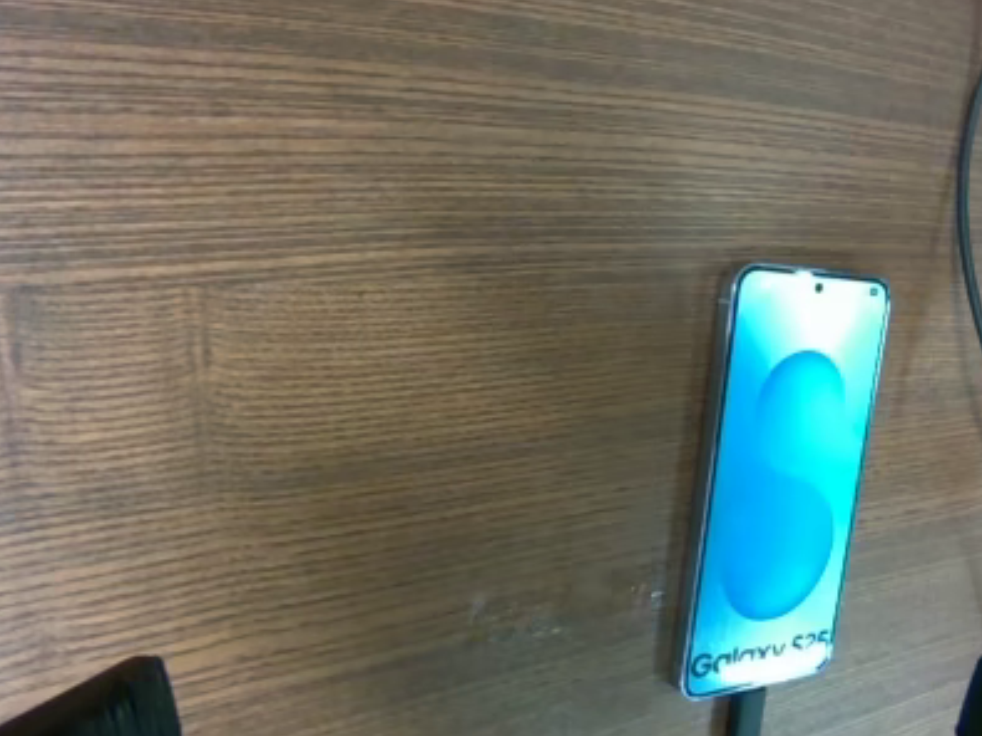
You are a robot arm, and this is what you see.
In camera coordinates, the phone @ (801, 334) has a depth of 262 mm.
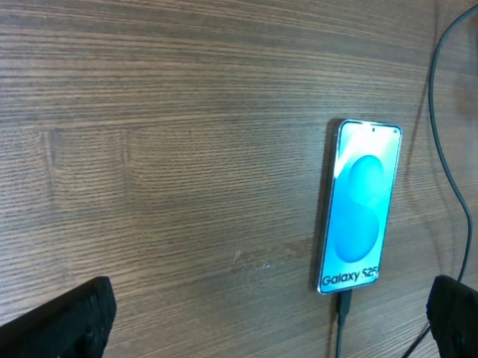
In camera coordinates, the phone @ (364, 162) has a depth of 263 mm.
